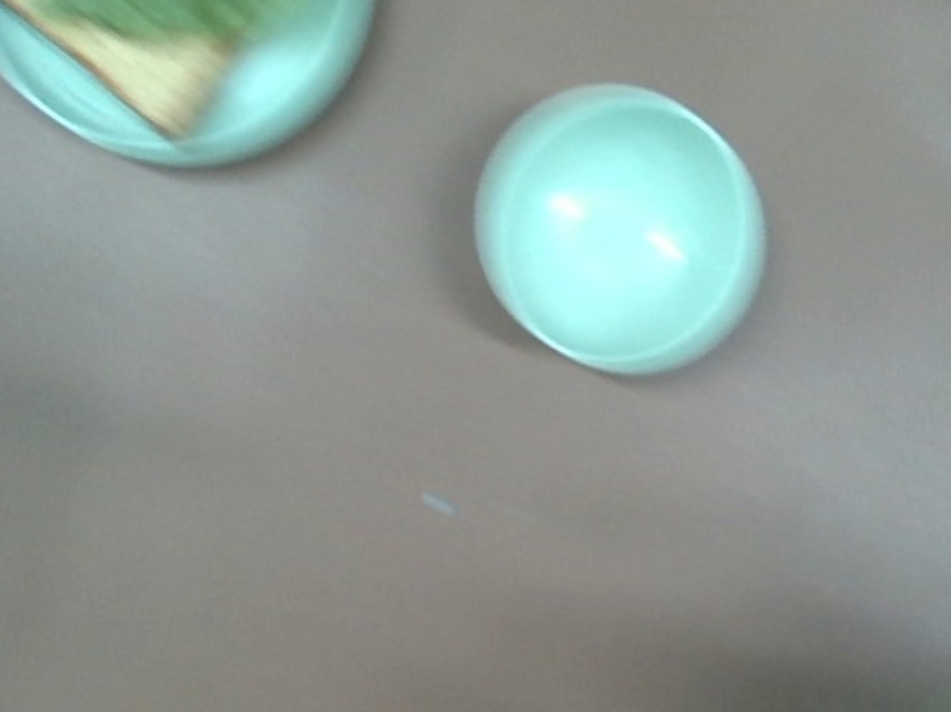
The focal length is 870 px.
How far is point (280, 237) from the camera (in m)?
0.471
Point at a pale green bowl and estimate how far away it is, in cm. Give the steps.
Pixel: (619, 228)
Edges: (494, 153), (748, 305)
Span in pixels = √((748 − 494)² + (305 − 153)²) = 296 px
Real span ≈ 16.1 cm
Depth = focal length × real span / span in pixels = 870 × 16.1 / 296 = 47.3 cm
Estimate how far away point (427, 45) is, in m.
0.468
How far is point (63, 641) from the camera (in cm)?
48.2
